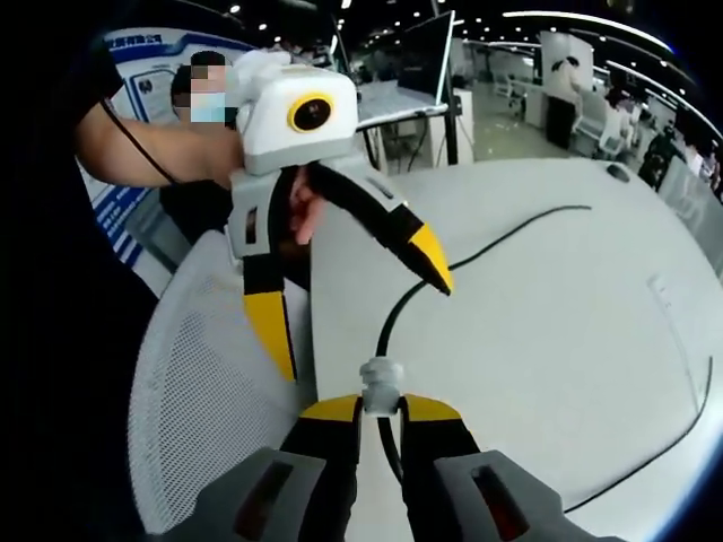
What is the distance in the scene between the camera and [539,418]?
0.559 feet

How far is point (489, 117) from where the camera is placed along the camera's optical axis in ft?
9.17

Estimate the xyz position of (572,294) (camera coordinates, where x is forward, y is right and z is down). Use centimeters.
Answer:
(24.5, 27.6, 1.9)

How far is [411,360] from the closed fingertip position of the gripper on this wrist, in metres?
0.13

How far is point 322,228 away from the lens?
426 millimetres

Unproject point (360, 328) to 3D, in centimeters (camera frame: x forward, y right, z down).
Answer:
(28.4, -1.4, 5.7)

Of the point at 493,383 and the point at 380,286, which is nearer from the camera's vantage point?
the point at 493,383

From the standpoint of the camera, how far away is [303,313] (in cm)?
32.2

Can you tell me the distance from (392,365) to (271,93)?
6.09 inches

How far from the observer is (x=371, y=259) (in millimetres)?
353

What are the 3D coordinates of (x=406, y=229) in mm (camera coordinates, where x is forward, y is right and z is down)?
(155, 22, -34)

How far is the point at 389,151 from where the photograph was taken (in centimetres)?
228.3

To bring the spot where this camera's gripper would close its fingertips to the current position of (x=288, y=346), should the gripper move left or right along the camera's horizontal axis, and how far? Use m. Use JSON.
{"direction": "left", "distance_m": 0.050}

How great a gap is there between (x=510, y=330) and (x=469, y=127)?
1931 mm

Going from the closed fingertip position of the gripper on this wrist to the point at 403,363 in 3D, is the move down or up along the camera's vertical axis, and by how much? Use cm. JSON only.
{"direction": "down", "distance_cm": 2.8}

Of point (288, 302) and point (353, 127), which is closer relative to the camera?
point (353, 127)

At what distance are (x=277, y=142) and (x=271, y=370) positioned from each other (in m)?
0.24

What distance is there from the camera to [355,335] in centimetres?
27.9

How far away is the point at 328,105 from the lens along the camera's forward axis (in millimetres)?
104

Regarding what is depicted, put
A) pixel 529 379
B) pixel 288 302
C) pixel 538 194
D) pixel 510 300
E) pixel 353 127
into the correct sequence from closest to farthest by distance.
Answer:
1. pixel 353 127
2. pixel 529 379
3. pixel 510 300
4. pixel 288 302
5. pixel 538 194

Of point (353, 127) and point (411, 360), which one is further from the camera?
point (411, 360)

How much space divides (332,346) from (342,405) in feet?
0.62

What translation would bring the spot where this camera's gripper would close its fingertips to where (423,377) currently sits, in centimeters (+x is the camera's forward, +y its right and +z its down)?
(10.7, 4.9, 4.0)

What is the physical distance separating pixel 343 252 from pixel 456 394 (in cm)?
26.2

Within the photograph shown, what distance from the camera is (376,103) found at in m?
0.51

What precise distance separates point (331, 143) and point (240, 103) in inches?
2.63

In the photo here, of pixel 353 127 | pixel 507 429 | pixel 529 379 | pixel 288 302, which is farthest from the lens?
pixel 288 302
